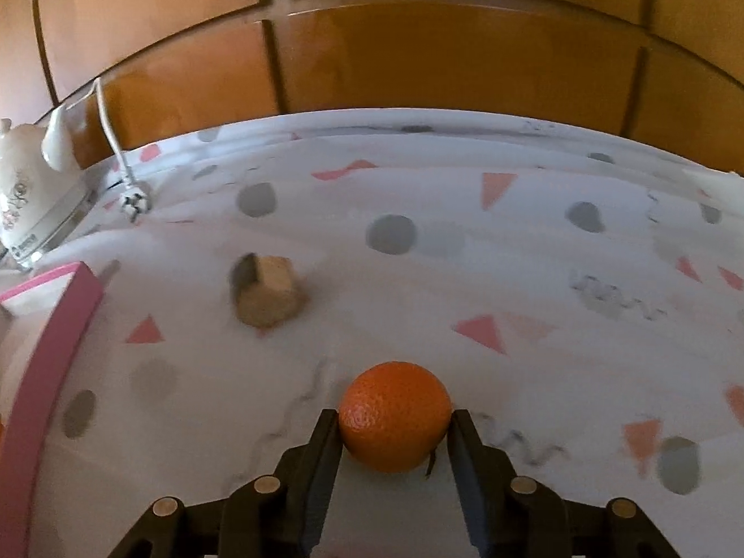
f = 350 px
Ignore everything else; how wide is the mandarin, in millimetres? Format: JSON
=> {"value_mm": 35}
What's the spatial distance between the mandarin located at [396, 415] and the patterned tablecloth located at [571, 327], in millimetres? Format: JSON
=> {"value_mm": 113}
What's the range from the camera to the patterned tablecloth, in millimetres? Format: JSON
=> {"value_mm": 162}
